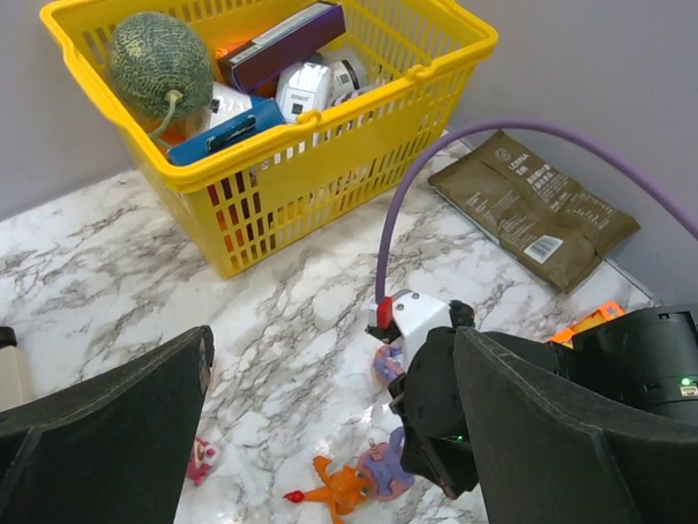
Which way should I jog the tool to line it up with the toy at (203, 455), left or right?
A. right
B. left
B.

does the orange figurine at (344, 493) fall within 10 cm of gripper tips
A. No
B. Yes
A.

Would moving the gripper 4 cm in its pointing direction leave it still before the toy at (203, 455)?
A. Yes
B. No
A.

